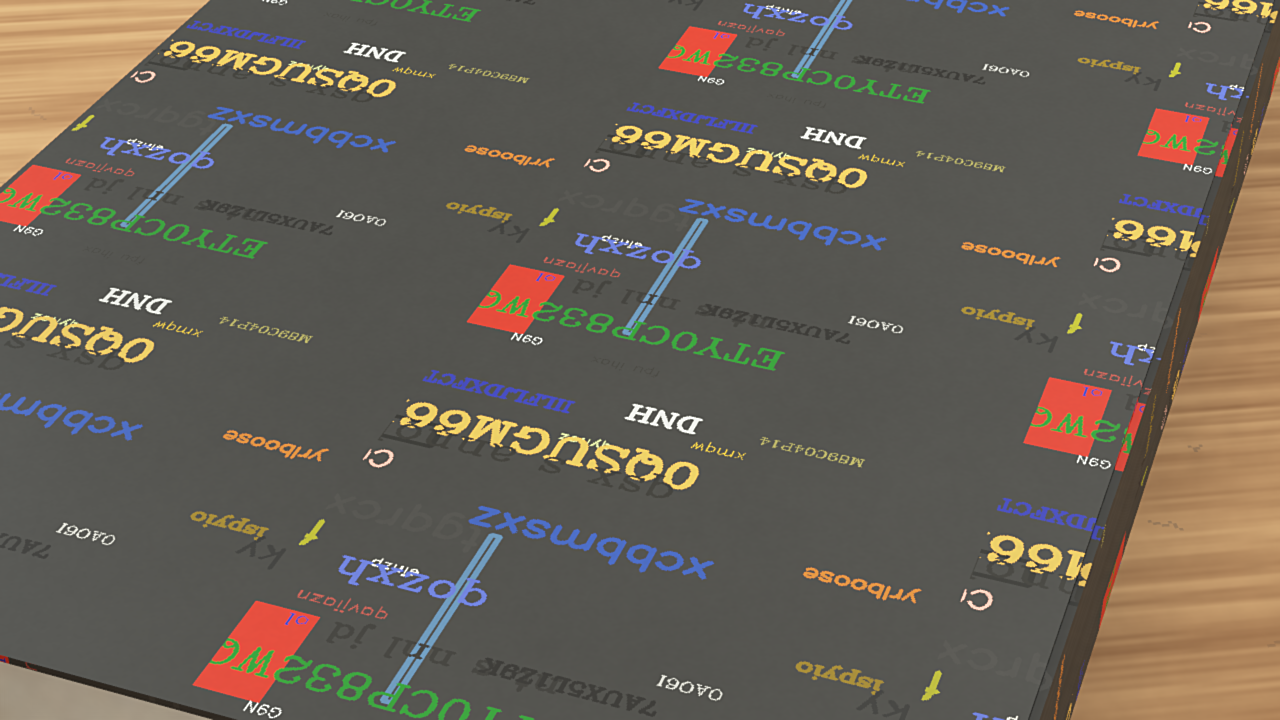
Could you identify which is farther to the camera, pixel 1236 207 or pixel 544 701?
pixel 1236 207

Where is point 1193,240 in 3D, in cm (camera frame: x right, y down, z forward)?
(7.5, -1.6, 33.4)

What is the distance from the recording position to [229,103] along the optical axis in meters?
0.361

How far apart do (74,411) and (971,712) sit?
115mm

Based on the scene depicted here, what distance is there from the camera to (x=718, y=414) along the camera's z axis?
0.299 meters

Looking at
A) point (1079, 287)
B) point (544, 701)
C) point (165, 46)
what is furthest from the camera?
point (165, 46)

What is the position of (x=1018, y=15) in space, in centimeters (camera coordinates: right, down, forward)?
(5.9, -5.4, 38.6)

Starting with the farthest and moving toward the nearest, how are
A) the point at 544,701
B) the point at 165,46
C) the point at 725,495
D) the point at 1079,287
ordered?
the point at 165,46
the point at 1079,287
the point at 725,495
the point at 544,701

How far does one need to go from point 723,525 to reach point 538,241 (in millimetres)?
64

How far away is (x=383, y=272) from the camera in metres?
0.324

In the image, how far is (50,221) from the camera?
1.095ft

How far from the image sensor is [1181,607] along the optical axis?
0.310 m

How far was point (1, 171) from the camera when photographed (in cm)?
39.5

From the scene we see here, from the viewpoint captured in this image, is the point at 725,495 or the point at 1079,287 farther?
the point at 1079,287

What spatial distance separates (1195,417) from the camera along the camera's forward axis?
0.343 meters

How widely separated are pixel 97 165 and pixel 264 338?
0.168 ft

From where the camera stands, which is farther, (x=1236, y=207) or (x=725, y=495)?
(x=1236, y=207)

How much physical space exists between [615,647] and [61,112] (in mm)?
188

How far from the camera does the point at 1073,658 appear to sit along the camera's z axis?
28.1 cm

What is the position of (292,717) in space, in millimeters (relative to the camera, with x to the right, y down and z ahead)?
(-36, 37, 255)

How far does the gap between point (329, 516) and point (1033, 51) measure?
0.487ft

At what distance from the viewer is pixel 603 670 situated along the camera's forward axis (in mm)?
262
